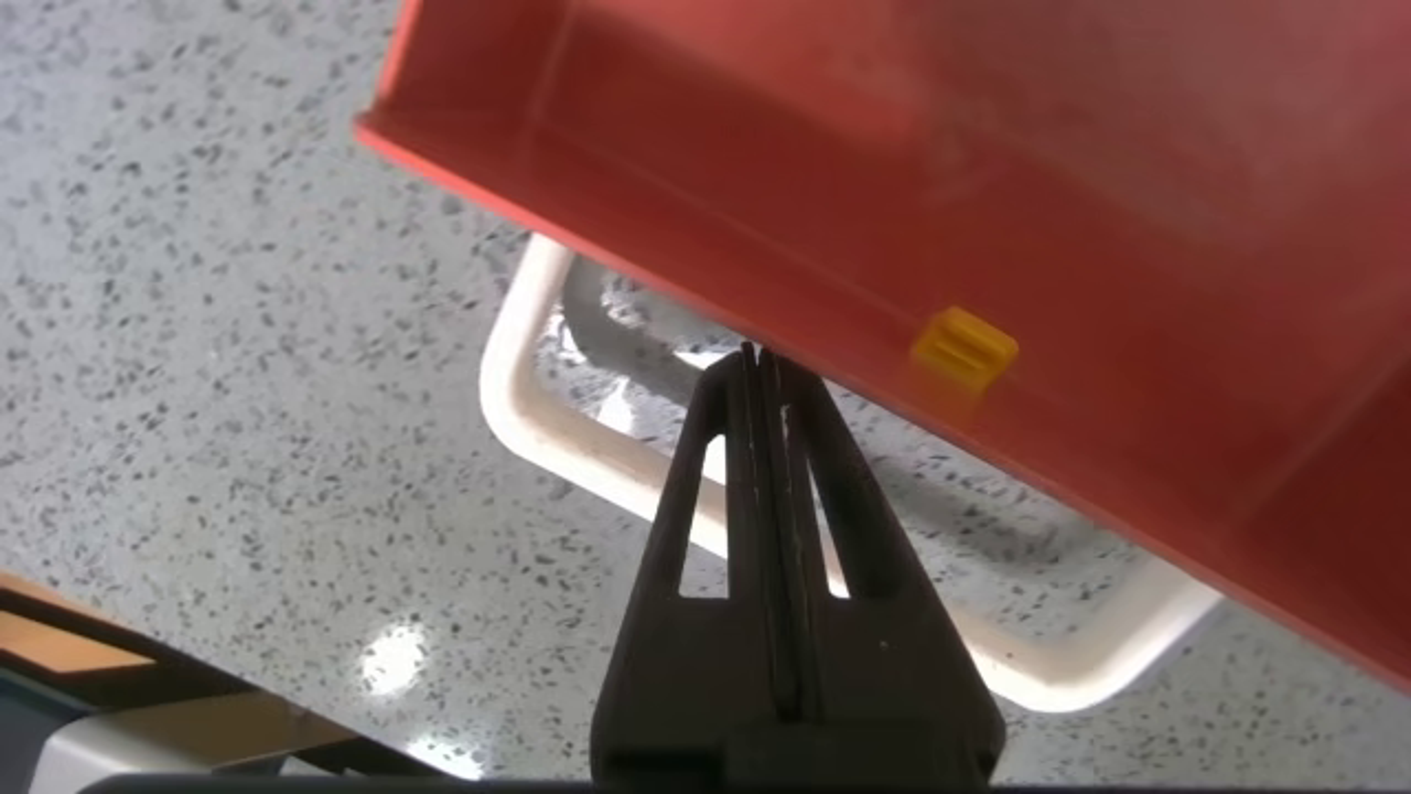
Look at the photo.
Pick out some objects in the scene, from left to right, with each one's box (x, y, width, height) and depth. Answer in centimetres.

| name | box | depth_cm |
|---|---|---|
| red plastic bin | [359, 0, 1052, 684] | 15.1 |
| yellow plastic block | [911, 307, 108, 86] | 14.9 |

